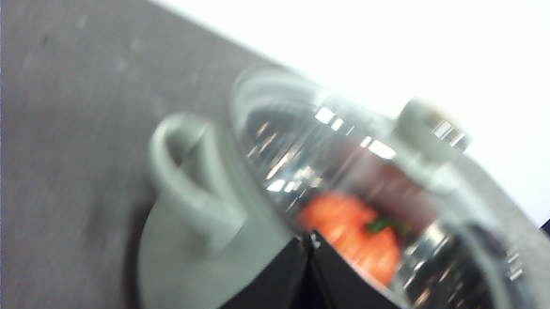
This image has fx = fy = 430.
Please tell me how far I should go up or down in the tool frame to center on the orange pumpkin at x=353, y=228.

2.9in down

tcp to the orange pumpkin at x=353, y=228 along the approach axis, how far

5.5in

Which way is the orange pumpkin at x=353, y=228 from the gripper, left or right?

right

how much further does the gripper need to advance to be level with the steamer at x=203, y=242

3.0in

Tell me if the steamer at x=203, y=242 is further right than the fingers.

no

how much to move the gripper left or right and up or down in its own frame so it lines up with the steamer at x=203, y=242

2.1in left, then 1.8in down

